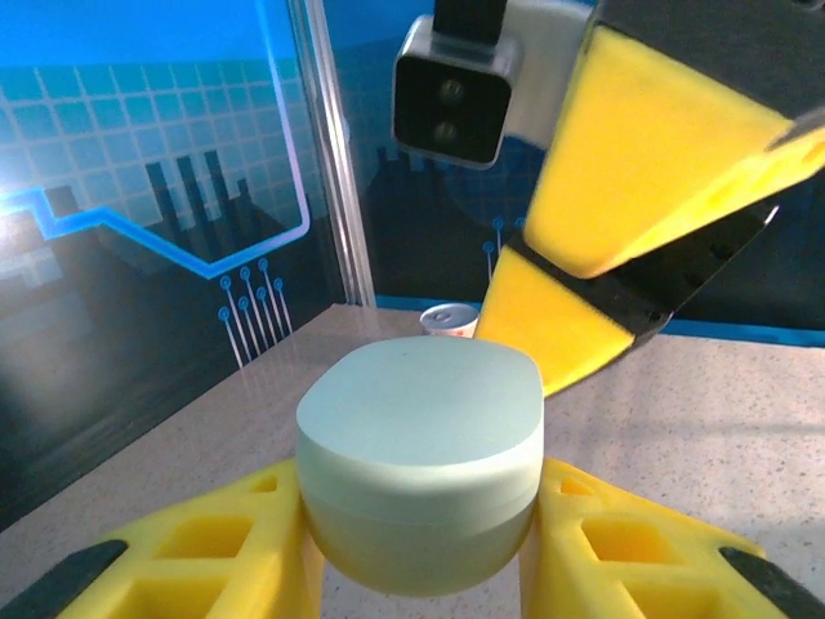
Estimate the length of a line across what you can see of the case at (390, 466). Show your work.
Real span ≈ 3.5 cm
Edges: (297, 466), (542, 466)
Span in the image = 542 − 297 = 245 px
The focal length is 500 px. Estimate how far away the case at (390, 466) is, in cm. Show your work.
Depth = focal length × real span ÷ span in the image = 500 × 3.5 ÷ 245 = 7.1 cm
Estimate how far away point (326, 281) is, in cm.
87.6
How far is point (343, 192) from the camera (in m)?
0.846
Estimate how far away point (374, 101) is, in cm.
77.9
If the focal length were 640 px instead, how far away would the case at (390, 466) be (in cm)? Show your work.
Depth = focal length × real span ÷ span in the image = 640 × 3.5 ÷ 245 = 9.1 cm
